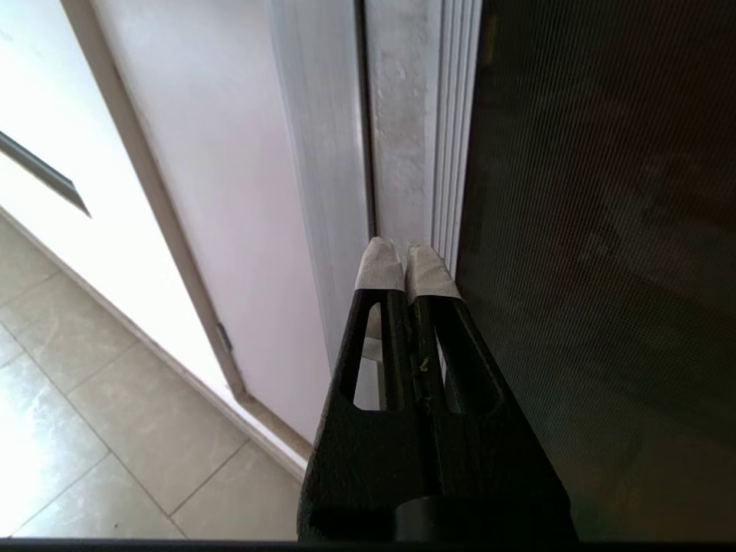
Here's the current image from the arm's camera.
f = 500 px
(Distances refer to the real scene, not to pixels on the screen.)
spatial distance point (182,351) to point (277,448) = 376 millimetres.
closer one (point (191,290), point (248,87)) = Point (248,87).
point (277,448) depth (from camera) = 1297 millimetres.
point (37,379) distance to camera = 1601 millimetres.
point (211,277) camera range = 966 millimetres.
